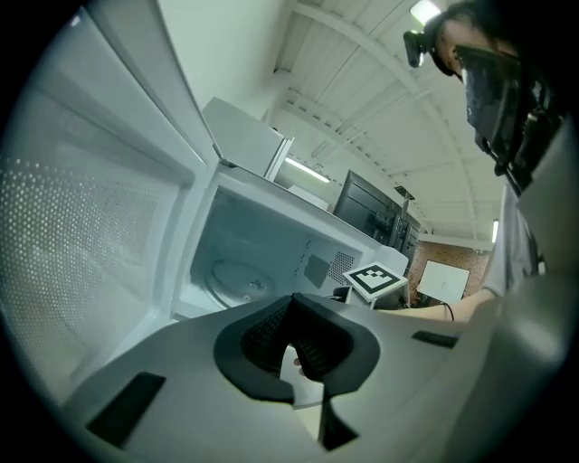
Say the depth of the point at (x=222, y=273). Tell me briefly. Roughly 304 mm from the viewpoint.
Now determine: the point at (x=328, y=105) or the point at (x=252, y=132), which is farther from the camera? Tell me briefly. The more distant is the point at (x=328, y=105).
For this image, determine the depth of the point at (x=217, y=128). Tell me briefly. I'd say 586 mm.
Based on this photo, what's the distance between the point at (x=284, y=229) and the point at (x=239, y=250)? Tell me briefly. It comes to 165 mm.
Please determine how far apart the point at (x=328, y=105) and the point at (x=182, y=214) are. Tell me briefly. It's about 2598 mm.
